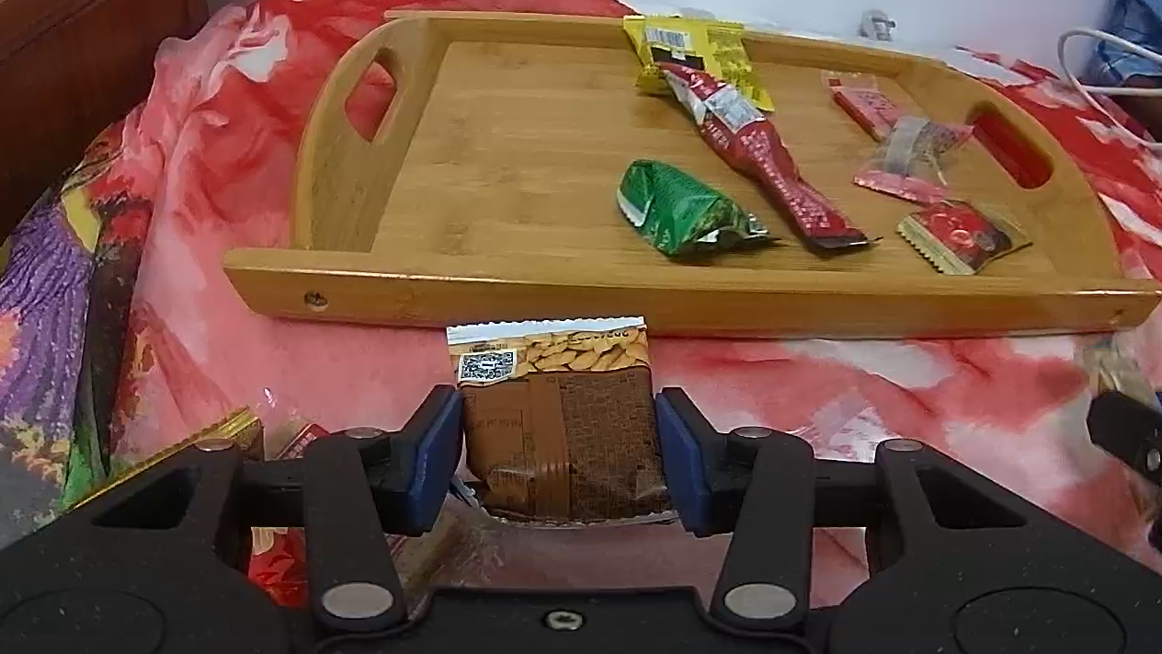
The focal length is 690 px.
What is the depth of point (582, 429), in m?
0.133
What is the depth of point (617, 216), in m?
0.269
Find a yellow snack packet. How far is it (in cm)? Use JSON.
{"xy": [702, 44], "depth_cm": 38.3}
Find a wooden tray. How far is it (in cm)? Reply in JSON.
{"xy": [477, 206], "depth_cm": 27.0}
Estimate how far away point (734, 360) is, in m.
0.218
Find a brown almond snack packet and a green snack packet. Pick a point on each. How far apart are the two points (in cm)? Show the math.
Brown almond snack packet: at (559, 396), depth ~ 13.4 cm
Green snack packet: at (677, 214), depth ~ 24.1 cm
Offset across the image ~ 5.7 cm
Depth offset = 24.1 - 13.4 = 10.7 cm
Distance = sqrt(offset across the image**2 + depth offset**2) = sqrt(5.7**2 + 10.7**2) = 12.1 cm
